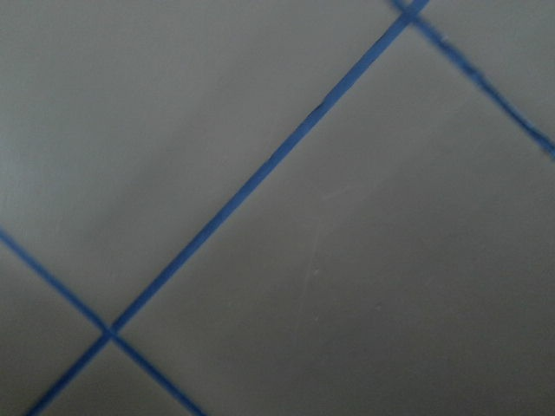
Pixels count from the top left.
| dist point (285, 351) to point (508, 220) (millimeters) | 230 |
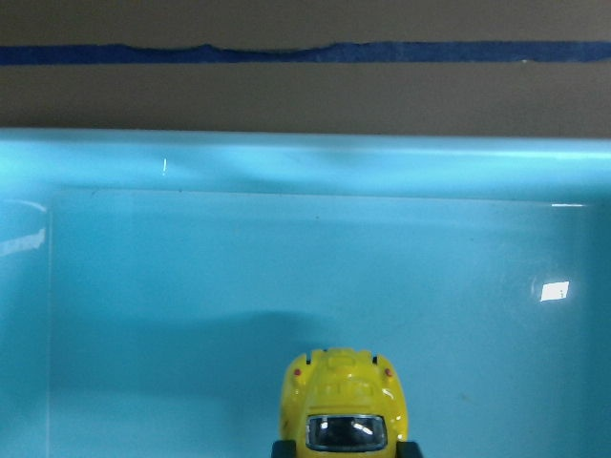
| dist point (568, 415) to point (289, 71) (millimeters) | 208 |
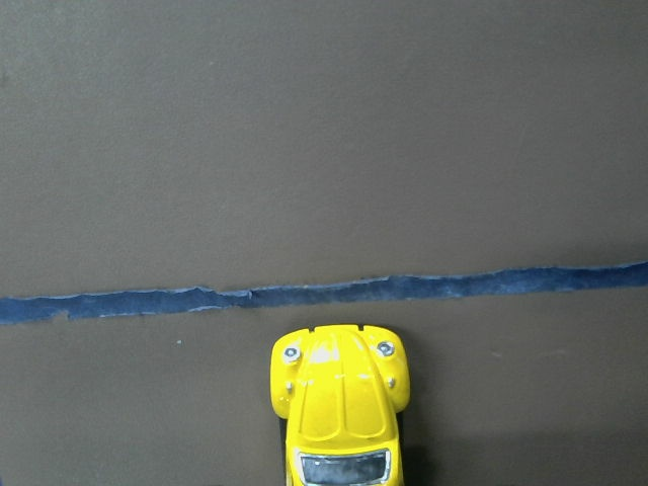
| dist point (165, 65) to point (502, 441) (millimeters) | 187 |
